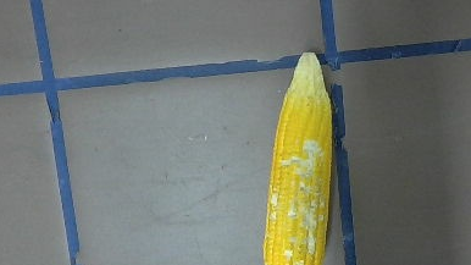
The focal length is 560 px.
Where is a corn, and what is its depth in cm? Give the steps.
Pixel: (299, 191)
Edges: (272, 165), (330, 171)
Size in the image = sqrt((330 - 272)**2 + (171 - 165)**2) = 58 px
Physical size ~ 4.7 cm
Depth = focal length * physical size / size in the image = 560 * 4.7 / 58 = 45.4 cm
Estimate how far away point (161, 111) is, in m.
0.49
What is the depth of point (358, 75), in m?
0.48
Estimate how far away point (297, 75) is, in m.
0.46
